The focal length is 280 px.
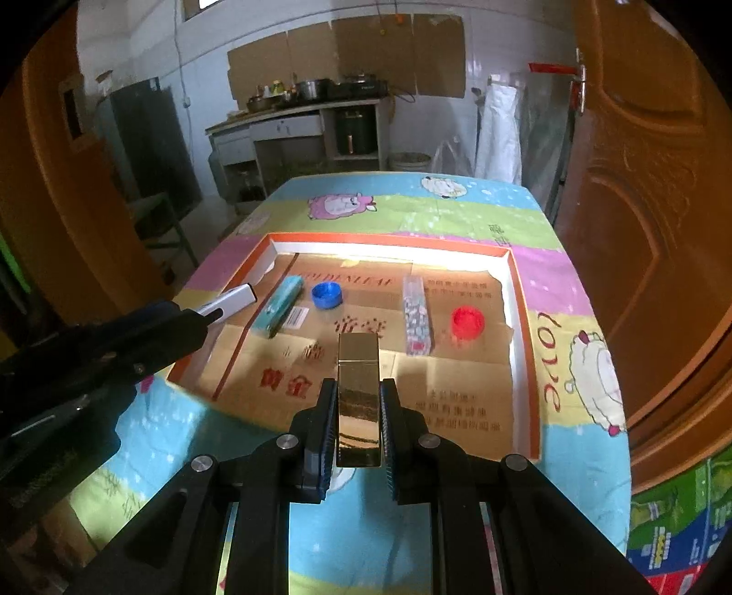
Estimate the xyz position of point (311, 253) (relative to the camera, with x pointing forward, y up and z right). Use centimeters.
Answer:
(34.7, 7.5, -6.2)

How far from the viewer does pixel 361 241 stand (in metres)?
0.32

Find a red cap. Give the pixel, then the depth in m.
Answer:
(468, 321), 0.238 m

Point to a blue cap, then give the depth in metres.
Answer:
(327, 294), 0.279 metres

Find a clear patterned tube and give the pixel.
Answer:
[415, 316]

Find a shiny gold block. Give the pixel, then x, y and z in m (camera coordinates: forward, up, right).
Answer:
(358, 398), at (0.112, -0.035, -0.001)

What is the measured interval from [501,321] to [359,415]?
19.5 centimetres

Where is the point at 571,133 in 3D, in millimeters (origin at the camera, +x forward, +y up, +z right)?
(662, 665, 776)

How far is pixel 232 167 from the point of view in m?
1.69

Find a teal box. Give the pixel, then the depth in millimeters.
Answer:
[285, 308], 271 millimeters

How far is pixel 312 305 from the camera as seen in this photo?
283 mm

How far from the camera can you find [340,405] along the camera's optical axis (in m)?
0.11

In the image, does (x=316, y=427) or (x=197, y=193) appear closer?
(x=316, y=427)

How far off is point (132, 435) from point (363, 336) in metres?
0.26

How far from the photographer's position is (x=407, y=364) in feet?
0.74

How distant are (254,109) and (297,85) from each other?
0.32m

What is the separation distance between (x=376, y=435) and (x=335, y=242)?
10.36 inches

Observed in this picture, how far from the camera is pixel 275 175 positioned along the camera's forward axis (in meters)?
1.76

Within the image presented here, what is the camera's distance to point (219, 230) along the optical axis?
1.82 m

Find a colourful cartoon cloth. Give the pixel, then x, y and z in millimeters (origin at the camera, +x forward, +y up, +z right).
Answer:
(572,284), at (278, 36, 262)

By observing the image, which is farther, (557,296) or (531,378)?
(557,296)

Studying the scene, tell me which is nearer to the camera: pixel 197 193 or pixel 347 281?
pixel 347 281

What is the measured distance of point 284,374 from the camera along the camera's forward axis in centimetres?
23.3
